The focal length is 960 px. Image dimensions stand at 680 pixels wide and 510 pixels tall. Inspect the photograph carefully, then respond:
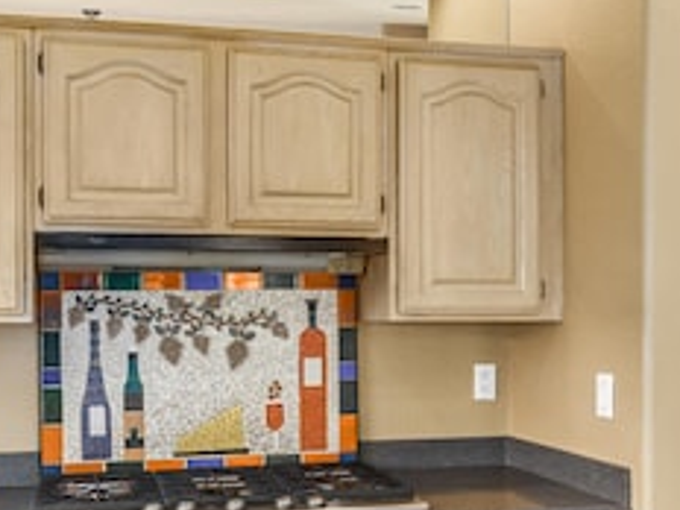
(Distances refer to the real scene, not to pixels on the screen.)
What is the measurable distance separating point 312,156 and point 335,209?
15 cm

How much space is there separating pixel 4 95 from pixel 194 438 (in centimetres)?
109

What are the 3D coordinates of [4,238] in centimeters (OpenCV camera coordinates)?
(-82, -4, 231)

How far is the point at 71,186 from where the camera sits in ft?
7.70

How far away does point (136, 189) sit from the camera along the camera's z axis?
2390mm

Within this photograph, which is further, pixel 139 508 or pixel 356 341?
pixel 356 341

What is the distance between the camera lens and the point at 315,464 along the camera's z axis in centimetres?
283

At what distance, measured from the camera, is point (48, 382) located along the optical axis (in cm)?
265

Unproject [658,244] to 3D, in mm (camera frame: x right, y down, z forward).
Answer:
(747, -18, 2331)

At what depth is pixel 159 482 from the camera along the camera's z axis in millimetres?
2548

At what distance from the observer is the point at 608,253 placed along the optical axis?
8.21 feet

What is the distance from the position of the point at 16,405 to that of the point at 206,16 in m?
1.26

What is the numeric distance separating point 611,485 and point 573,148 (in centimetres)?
91

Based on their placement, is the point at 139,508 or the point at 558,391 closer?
the point at 139,508

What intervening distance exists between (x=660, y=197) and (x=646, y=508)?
0.74 meters

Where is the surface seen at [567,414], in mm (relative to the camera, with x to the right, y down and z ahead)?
(624, 448, 2673)

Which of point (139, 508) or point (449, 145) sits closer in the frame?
point (139, 508)

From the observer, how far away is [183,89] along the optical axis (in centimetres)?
244

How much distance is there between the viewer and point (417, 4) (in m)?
3.07

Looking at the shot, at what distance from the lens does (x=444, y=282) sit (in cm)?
260

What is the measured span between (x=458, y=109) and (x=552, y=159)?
302 millimetres
